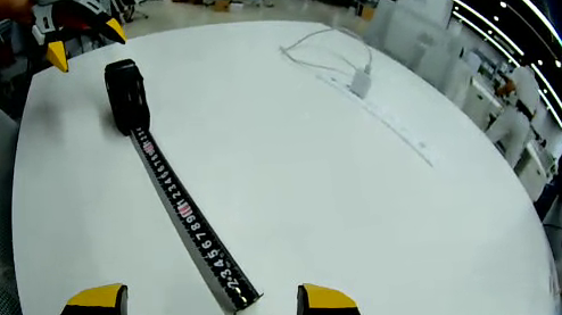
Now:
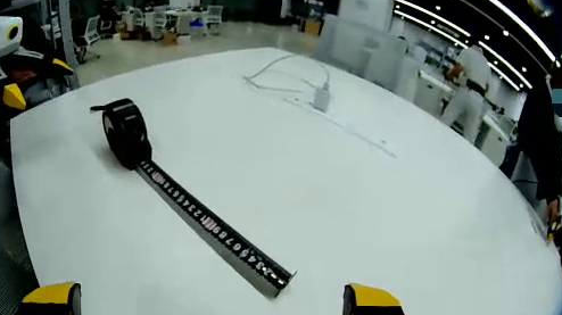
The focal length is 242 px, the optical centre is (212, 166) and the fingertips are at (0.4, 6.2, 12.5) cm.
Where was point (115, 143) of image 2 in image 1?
[115, 106]
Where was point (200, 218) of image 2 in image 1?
[177, 202]
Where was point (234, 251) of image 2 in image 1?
[202, 249]
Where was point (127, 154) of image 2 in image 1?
[122, 118]
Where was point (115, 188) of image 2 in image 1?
[107, 155]
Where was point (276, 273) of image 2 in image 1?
[242, 288]
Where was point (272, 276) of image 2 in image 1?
[236, 290]
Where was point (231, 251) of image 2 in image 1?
[198, 249]
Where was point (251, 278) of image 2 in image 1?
[213, 285]
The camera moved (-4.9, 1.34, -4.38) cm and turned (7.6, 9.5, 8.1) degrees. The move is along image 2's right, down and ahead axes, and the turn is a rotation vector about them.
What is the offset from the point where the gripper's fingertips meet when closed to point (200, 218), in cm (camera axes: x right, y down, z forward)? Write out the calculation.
Match in image 1: (177, 202)
Lens distortion: small
With the camera's turn undone = (177, 202) rotated by (-7.6, -9.5, -8.1) degrees = (141, 246)
Parallax in x = 141 - 200 = -59 px
Pixels from centre = 141 - 212 = -71 px
Depth = (focal length * move right - pixels from centre * move ahead) / parallax = (242 * (-4.9) - (-71) * (-4.38)) / (-59) = (-1185.8 - 310.98) / (-59) = -1496.78 / (-59) = 25.4 cm
Right of the camera ≈ -1.2 cm
Down from the camera ≈ 5.6 cm
From the fingertips = (right, down, depth) - fingertips = (-1.2, 5.6, 25.4) - (0.4, 6.2, 12.5) = (-1.6, -0.6, 12.9) cm
If I closed now, would that point be between the fingertips? no
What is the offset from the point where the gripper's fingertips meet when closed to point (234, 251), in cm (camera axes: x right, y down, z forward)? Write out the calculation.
Match in image 1: (202, 249)
Lens distortion: small
With the camera's turn undone = (202, 249) rotated by (-7.6, -9.5, -8.1) degrees = (175, 292)
Parallax in x = 175 - 234 = -59 px
Pixels from centre = 175 - 212 = -37 px
Depth = (focal length * move right - pixels from centre * move ahead) / parallax = (242 * (-4.9) - (-37) * (-4.38)) / (-59) = (-1185.8 - 162.06) / (-59) = -1347.86 / (-59) = 22.8 cm
Right of the camera ≈ 2.2 cm
Down from the camera ≈ 8.5 cm
From the fingertips = (right, down, depth) - fingertips = (2.2, 8.5, 22.8) - (0.4, 6.2, 12.5) = (1.8, 2.3, 10.3) cm
If I closed now, would that point be between the fingertips? no
